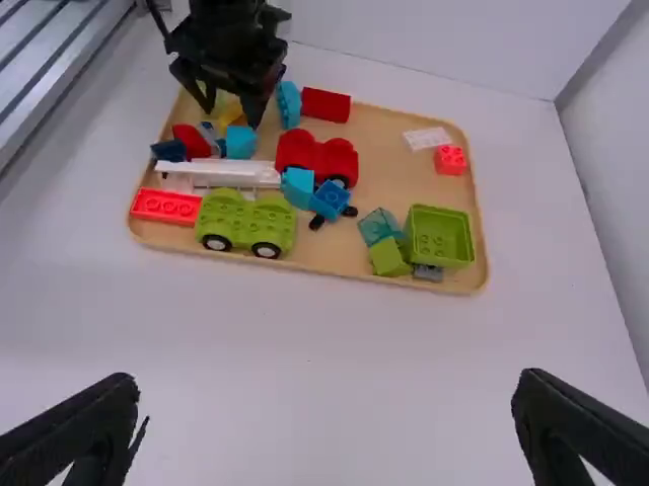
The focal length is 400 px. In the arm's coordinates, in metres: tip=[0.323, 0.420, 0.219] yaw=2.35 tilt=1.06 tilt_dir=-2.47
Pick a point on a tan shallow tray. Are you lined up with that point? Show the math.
Tan shallow tray: at (375, 172)
Spot straight below the gripper: (264, 477)
Offset right in the picture: about 0.107 m
Offset up in the picture: about 0.327 m
Picture right, in the arm's axes = (cos(yaw), sin(yaw)) = (cos(2.35), sin(2.35)) = (-0.703, 0.711)
Picture up, in the arm's axes = (-sin(yaw), cos(yaw)) = (-0.711, -0.703)
Move = offset right * picture right + offset up * picture up = 0.107 * (-0.703, 0.711) + 0.327 * (-0.711, -0.703) = (-0.308, -0.154) m
Goal = tip + move = (0.323, 0.420) + (-0.308, -0.154) = (0.015, 0.266) m
Length of the move = sqrt((-0.308)^2 + (-0.154)^2) = 0.344 m
Lined up (within 0.02 m)? 0.344 >= 0.02, so no
